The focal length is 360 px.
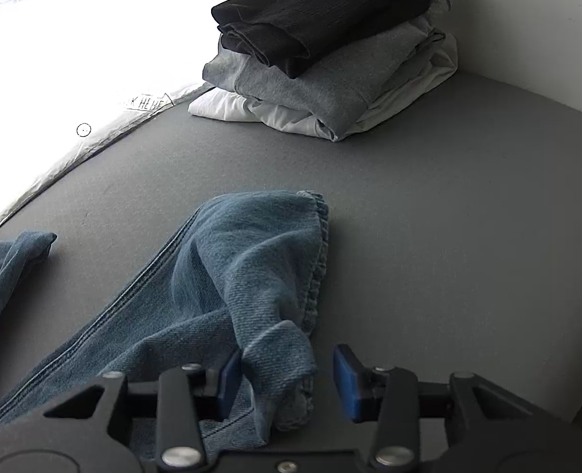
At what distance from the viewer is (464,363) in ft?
0.646

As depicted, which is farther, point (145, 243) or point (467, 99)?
point (467, 99)

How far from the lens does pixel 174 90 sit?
67.7 cm

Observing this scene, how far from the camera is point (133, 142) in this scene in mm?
597

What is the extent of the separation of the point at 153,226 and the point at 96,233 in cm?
9.3

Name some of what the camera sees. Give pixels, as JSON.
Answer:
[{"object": "leg hem", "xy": [319, 252]}]

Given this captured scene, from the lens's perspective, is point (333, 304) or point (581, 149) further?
point (581, 149)

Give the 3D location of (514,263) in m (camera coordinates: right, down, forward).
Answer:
(0.171, 0.018, 0.239)

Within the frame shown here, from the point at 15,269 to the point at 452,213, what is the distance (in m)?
0.453

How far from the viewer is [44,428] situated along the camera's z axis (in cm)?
5.3

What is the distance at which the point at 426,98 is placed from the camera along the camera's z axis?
0.461m

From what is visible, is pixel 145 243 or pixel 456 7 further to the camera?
pixel 456 7

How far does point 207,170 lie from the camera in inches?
17.31

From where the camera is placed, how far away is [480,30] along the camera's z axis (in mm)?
442

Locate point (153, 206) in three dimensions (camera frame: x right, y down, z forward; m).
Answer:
(-0.164, -0.037, 0.411)

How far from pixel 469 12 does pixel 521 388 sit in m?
0.530

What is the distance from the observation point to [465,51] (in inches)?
19.25

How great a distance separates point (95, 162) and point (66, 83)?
0.561 ft
